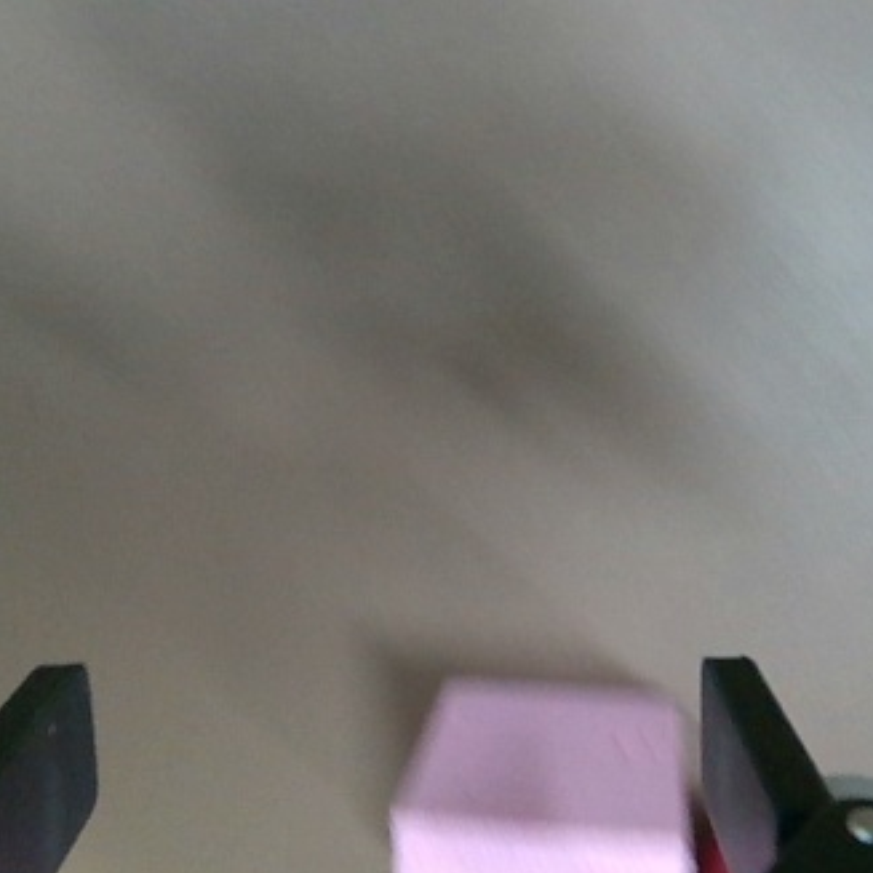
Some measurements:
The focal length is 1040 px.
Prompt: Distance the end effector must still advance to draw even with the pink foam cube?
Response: 44 mm

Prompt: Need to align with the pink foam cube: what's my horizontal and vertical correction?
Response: Right 27 mm, then down 50 mm

